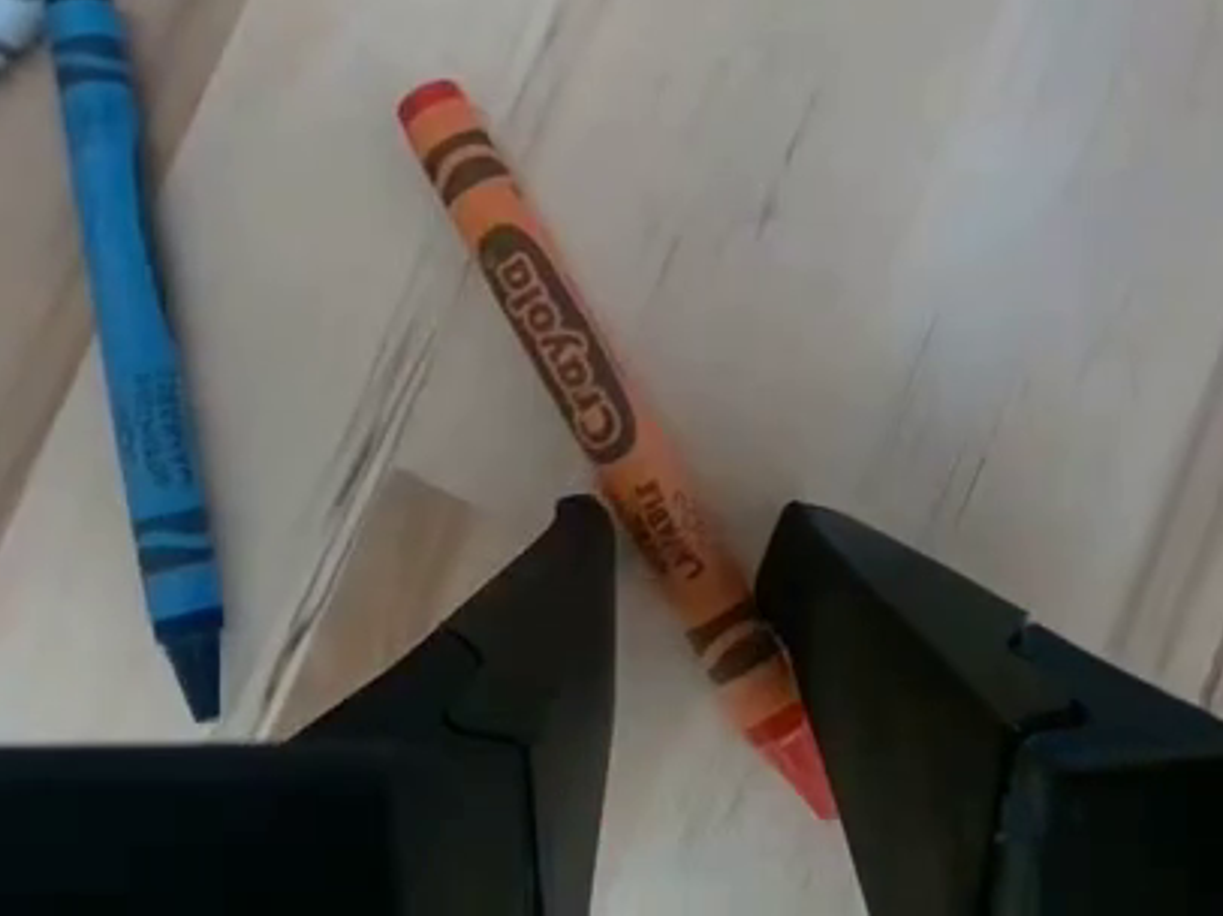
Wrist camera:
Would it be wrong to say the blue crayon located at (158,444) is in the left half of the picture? no
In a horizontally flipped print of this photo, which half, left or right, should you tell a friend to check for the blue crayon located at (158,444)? right
